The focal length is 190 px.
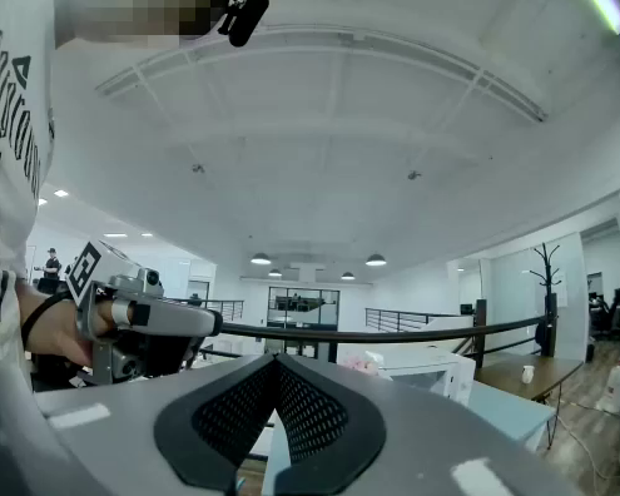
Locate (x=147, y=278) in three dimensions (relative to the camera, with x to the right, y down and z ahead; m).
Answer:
(-0.198, 0.035, 0.178)

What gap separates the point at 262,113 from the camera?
7.588 ft

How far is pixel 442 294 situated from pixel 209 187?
611.6 centimetres

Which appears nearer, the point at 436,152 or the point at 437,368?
the point at 437,368

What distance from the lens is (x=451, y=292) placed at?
158.23 inches

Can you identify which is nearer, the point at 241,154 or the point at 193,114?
the point at 193,114

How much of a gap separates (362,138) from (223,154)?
2312 millimetres

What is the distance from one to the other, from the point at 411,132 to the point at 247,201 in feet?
11.885

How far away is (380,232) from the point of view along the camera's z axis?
5.850 m

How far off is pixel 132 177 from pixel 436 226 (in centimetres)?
600.4

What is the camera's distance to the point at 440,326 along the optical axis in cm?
285.7

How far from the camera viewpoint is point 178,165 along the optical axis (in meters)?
2.820

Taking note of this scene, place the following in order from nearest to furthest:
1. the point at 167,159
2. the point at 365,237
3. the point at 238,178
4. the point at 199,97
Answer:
the point at 199,97
the point at 167,159
the point at 238,178
the point at 365,237

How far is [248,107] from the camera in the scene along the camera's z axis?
2.186 m

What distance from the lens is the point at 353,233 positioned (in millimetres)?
6028

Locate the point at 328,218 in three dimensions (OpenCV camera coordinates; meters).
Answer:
(0.523, -0.813, 5.247)

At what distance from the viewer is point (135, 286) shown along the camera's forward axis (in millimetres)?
158

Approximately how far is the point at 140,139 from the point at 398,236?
6633 mm

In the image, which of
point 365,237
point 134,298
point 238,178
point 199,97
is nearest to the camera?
point 134,298

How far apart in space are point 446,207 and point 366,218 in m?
2.011

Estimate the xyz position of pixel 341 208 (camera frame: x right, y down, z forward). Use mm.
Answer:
(792, -991, 4766)

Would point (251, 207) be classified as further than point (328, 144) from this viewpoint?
Yes

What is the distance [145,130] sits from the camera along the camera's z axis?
195.2 cm
